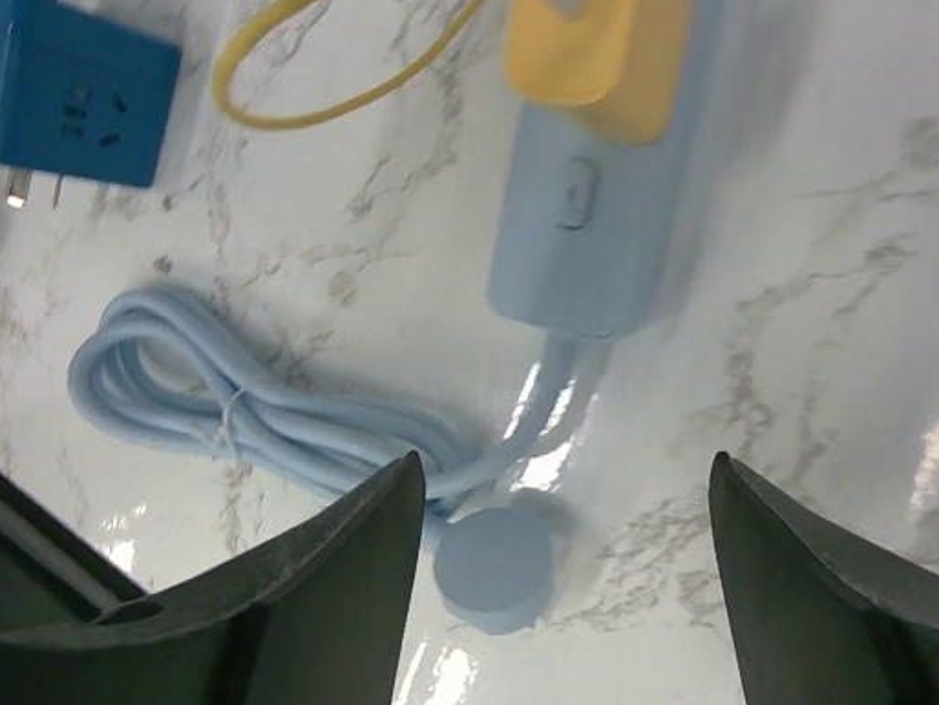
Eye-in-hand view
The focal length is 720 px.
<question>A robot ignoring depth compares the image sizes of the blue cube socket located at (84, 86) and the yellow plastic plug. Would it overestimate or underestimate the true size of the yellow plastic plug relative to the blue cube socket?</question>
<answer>Overestimate</answer>
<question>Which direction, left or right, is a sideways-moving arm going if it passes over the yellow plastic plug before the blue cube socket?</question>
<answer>Left</answer>
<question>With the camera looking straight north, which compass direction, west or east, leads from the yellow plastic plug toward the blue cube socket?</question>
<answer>West</answer>
